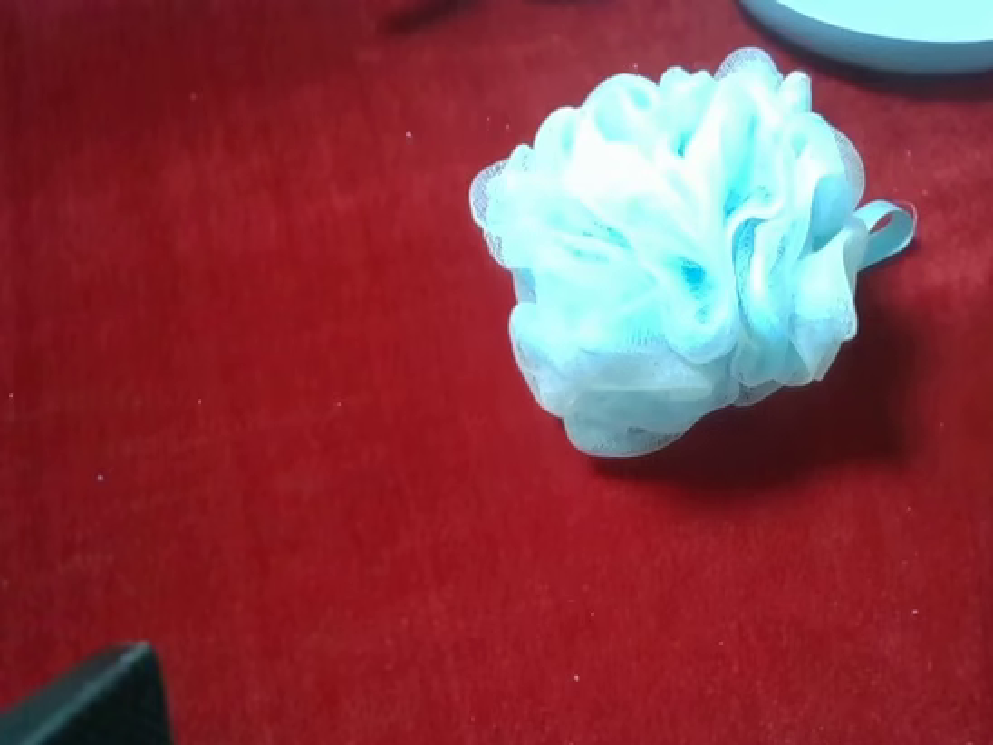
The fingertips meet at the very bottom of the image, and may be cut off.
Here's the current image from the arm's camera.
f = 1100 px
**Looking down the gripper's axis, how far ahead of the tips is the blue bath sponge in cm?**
22.9

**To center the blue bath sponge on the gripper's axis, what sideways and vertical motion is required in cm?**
right 2.6, up 0.0

